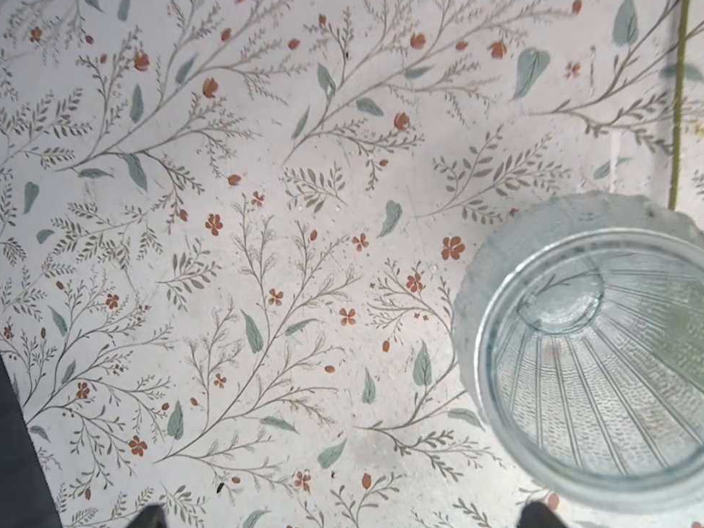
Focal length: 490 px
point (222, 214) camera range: 404 mm
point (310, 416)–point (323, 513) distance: 73 mm
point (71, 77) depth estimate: 443 mm
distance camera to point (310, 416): 391 mm
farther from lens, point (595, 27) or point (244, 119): point (244, 119)
